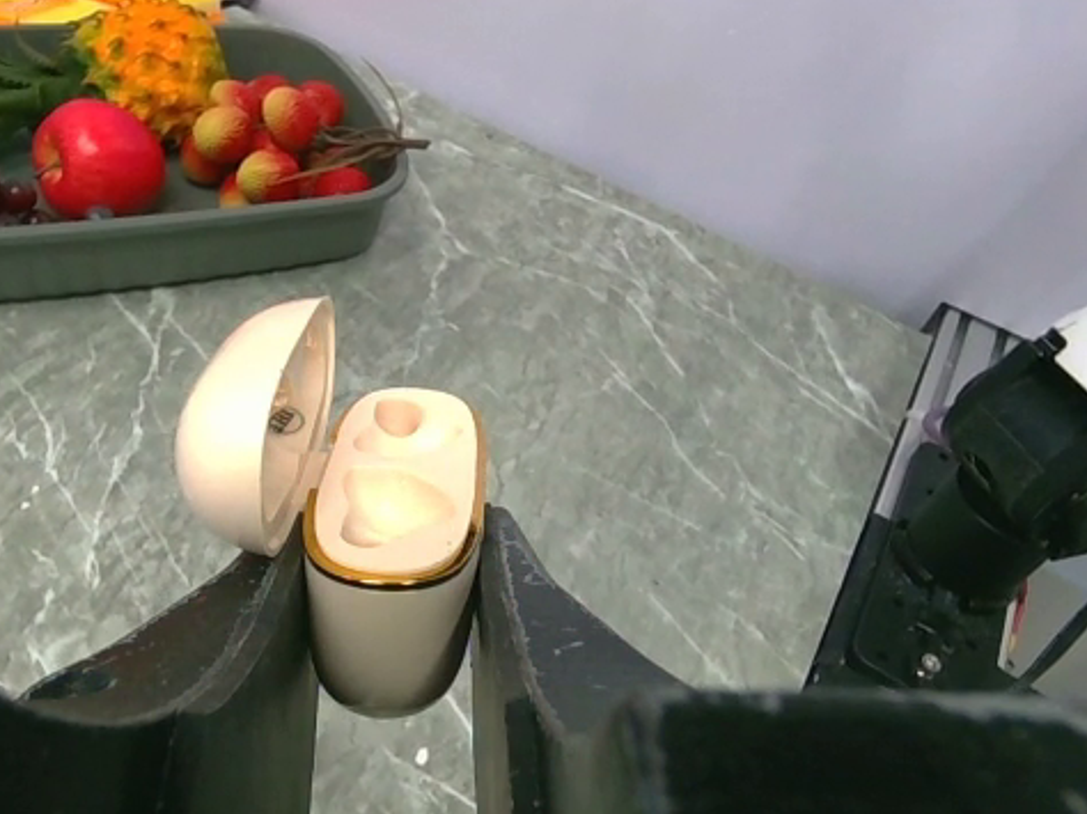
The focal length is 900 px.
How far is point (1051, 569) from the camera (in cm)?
53.4
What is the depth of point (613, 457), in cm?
53.3
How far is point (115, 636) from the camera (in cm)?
39.8
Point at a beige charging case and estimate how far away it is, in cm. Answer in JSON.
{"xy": [386, 489], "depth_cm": 12.4}
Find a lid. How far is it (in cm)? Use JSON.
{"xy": [253, 420], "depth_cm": 10.5}
